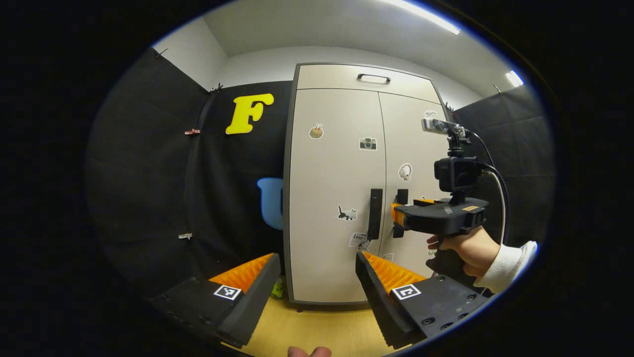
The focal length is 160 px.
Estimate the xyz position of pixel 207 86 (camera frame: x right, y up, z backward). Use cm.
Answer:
(-89.6, 85.5, -79.7)

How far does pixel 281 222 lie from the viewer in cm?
82.8

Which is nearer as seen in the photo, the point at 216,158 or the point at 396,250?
the point at 396,250

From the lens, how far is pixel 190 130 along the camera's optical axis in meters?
0.691

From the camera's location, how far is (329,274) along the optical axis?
42.6 centimetres

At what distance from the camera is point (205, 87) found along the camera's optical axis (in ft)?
2.601

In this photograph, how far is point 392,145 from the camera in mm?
410

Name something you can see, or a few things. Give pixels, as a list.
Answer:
- wooden floor (317,330)

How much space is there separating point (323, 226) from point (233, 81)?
127.4 cm

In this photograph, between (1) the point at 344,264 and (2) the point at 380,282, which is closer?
(2) the point at 380,282

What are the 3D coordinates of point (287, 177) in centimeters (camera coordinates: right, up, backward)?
(-8.8, 1.3, -41.9)

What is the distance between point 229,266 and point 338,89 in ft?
4.117

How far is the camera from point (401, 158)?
0.407m

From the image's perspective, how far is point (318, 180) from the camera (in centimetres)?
41.8

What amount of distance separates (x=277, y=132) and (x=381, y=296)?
0.896 m

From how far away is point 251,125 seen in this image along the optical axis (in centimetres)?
82.2

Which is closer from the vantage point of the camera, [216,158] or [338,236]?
[338,236]

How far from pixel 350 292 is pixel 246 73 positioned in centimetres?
160.7
